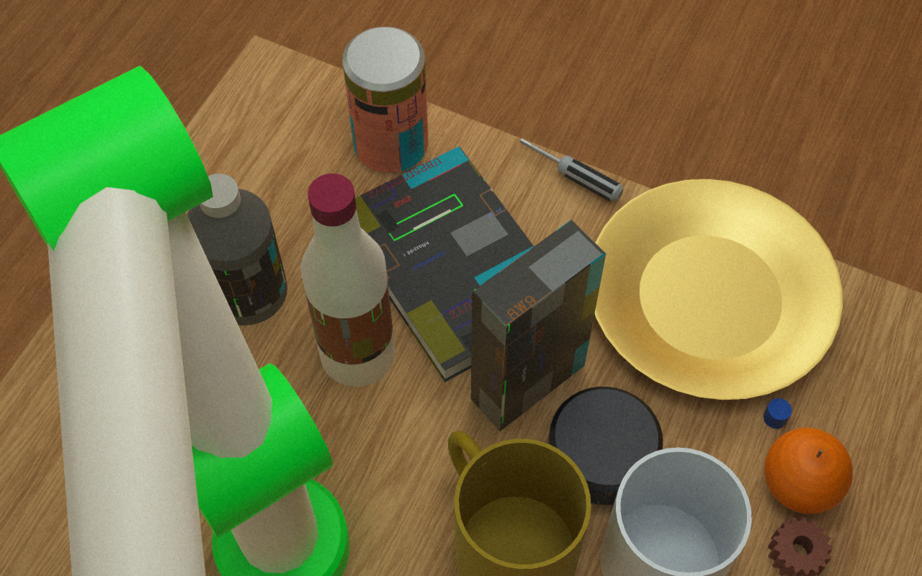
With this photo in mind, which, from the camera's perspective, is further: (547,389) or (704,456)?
(547,389)

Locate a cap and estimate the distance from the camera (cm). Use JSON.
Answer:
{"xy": [777, 413], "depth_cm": 96.4}

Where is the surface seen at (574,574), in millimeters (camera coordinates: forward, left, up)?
(911, -82, -207)

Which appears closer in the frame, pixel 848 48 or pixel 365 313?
pixel 365 313

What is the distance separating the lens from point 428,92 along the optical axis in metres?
1.916

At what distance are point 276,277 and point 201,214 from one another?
3.78 inches

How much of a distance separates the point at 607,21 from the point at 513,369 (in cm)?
120.8

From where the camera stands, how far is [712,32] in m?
1.972

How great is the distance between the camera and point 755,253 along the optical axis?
1.049 meters

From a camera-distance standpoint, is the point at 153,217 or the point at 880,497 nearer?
the point at 153,217

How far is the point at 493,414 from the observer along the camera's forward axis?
96.3cm

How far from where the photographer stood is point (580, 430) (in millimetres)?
938

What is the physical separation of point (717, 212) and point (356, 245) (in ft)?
1.174

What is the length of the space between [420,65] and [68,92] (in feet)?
3.558

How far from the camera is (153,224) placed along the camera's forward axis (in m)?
0.589

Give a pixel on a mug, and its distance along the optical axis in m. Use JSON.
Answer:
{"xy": [517, 508], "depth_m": 0.941}

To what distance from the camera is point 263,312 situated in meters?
1.013

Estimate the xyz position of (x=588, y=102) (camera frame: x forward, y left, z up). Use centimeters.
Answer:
(190.6, -19.3, 28.1)

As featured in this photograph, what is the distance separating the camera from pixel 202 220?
92.4 centimetres
